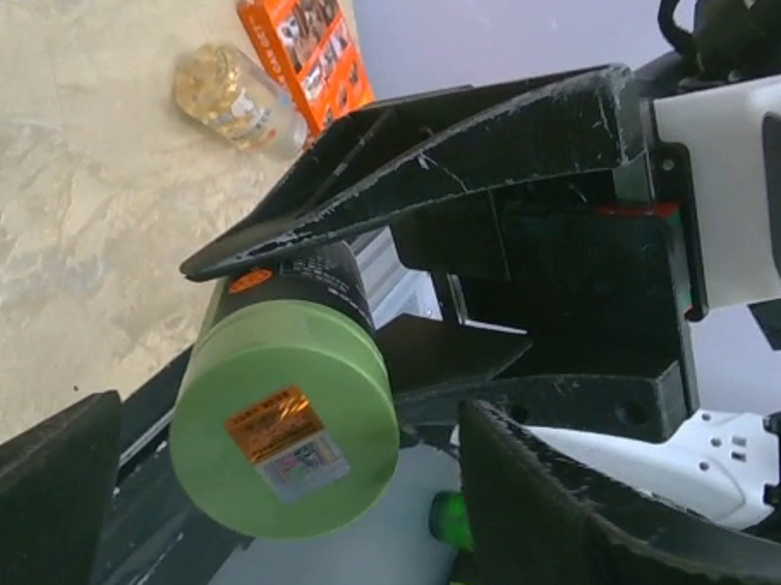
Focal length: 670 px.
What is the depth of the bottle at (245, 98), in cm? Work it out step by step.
Real size ≈ 4.8 cm
Edge pixels: (217, 131), (267, 74)
Size in the image = sqrt((267 - 217)^2 + (131 - 74)^2) = 76 px
Distance = focal length * real size / size in the image = 670 * 4.8 / 76 = 42.3 cm
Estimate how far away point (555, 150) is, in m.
0.16
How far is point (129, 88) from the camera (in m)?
0.39
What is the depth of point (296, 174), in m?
0.21
